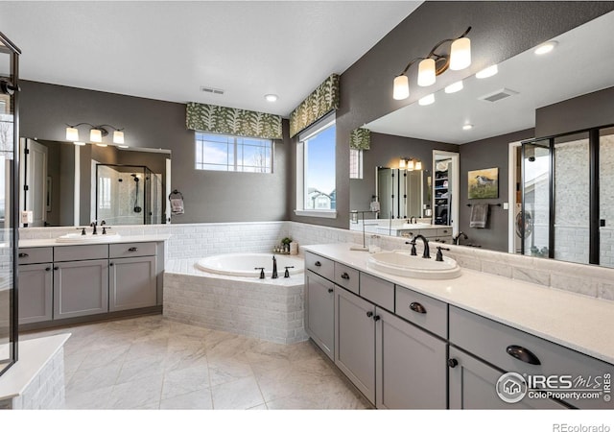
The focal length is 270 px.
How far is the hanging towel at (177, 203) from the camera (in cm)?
371.9
